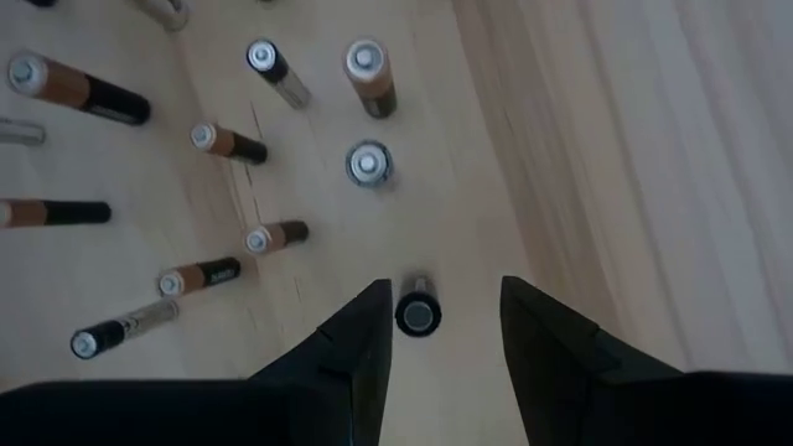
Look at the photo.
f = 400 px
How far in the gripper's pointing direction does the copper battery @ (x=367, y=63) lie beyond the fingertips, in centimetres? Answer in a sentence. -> The axial distance from the jaws to the copper battery @ (x=367, y=63) is 3 cm.
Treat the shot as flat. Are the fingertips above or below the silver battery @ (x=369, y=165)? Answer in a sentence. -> In the shot, the fingertips are below the silver battery @ (x=369, y=165).
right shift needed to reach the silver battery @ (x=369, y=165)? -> no
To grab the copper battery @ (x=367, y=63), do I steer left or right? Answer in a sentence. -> Compared with the jaws, the copper battery @ (x=367, y=63) is off to the left.
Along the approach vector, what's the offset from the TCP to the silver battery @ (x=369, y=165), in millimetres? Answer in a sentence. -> For the fingertips to be even with the silver battery @ (x=369, y=165), the arm must advance 21 mm.
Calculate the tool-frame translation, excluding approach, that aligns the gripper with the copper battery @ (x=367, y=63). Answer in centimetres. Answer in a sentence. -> In the gripper's own frame, pointing the fingers straight at the copper battery @ (x=367, y=63) calls for a shift of 2 cm left and 6 cm up.
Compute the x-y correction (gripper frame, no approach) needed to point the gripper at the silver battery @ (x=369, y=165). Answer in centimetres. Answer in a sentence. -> Aligning the claw with the silver battery @ (x=369, y=165) in the gripper's own frame takes 2 cm left and 3 cm up.
